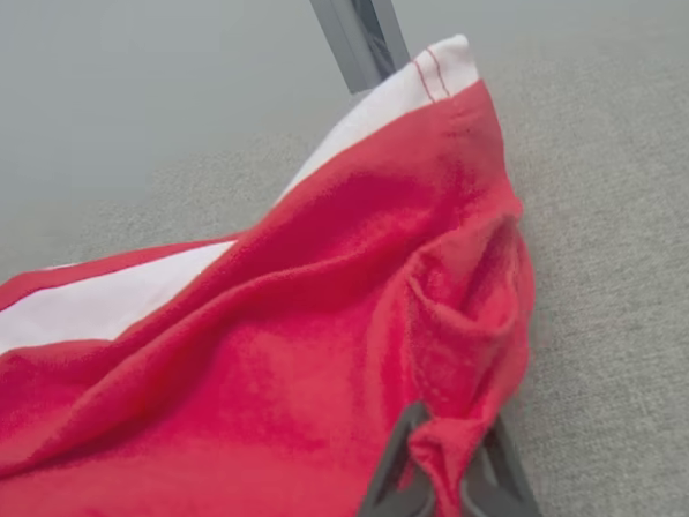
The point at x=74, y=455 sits 16 cm from the camera.
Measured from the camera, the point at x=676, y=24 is 27 cm away.
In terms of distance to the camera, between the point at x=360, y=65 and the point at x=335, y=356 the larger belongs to the point at x=360, y=65.
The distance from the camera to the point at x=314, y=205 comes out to 16 cm.
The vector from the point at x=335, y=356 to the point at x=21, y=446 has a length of 9 cm.
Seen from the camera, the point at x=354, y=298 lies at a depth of 16 cm.
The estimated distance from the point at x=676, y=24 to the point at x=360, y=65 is 40 cm.
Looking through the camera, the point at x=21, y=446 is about 16 cm away.
